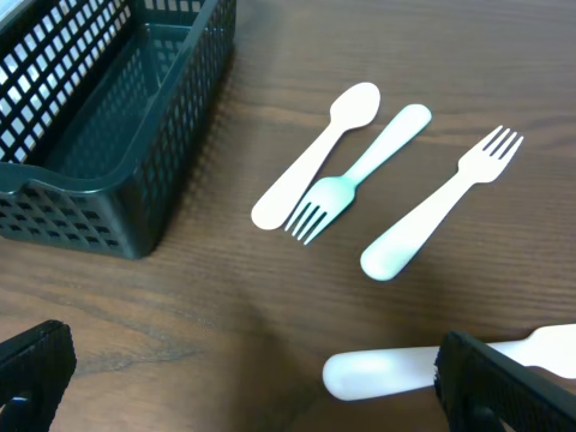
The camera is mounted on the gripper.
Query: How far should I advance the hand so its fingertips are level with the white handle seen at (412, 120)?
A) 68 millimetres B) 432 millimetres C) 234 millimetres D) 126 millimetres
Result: C) 234 millimetres
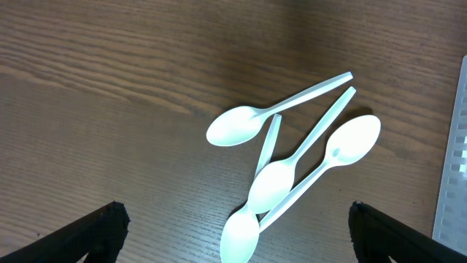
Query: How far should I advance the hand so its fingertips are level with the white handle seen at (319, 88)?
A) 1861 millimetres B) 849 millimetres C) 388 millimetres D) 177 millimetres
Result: D) 177 millimetres
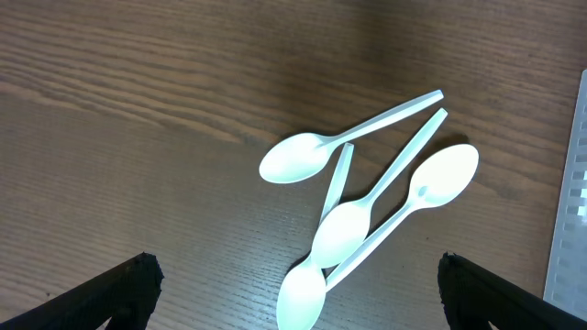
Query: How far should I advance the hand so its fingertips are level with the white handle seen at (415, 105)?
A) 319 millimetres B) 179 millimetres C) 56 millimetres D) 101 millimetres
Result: B) 179 millimetres
